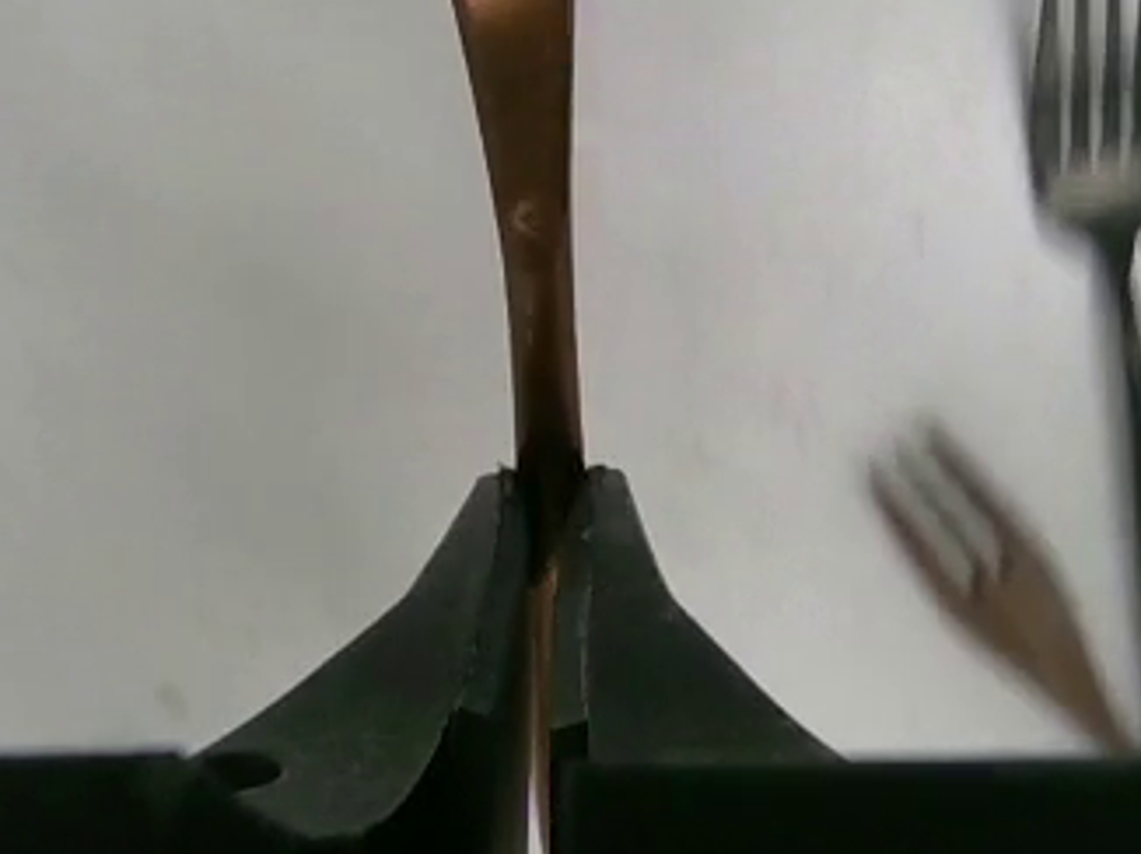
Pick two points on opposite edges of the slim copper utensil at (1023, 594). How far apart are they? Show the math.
Physical size ≈ 2.1 cm
Edges: (973, 634), (1052, 571)
Apparent size = √((1052 − 973)² + (634 − 571)²) = 101 px
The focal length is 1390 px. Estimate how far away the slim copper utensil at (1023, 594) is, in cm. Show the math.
Depth = focal length × physical size / apparent size = 1390 × 2.1 / 101 = 28.9 cm
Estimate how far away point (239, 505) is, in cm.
29.3
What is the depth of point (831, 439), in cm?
28.3
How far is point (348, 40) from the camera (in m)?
0.28
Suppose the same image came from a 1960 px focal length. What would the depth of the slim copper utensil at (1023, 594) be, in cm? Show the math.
Depth = focal length × physical size / apparent size = 1960 × 2.1 / 101 = 40.8 cm
